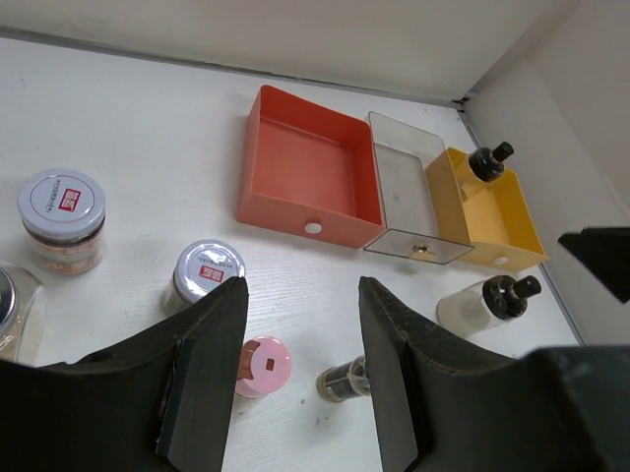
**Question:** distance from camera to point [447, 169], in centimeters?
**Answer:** The depth is 67 cm.

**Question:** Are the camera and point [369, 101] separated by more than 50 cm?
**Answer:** Yes.

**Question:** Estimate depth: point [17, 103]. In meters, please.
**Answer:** The depth is 0.42 m.

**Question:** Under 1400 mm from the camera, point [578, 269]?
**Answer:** Yes.

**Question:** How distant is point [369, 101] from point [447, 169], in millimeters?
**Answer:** Best guess: 205 mm.

